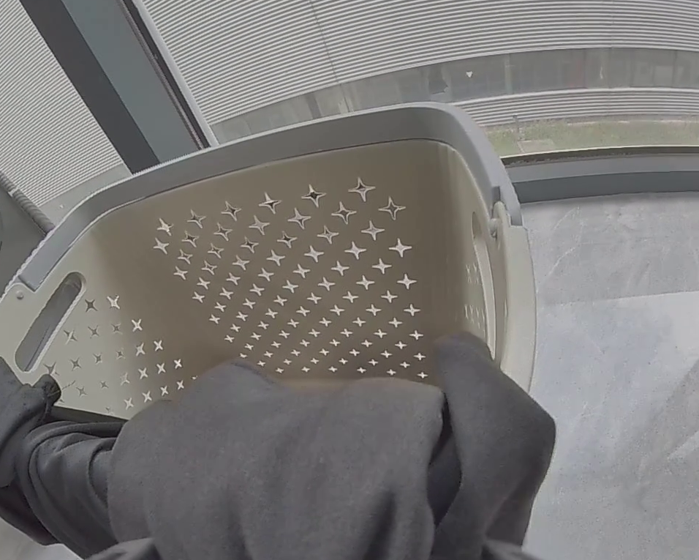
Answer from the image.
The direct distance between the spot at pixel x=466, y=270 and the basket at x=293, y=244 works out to sixteen centimetres.
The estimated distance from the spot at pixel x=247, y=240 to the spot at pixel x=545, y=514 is forty-two centimetres.
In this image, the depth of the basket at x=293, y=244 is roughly thirty-five centimetres.
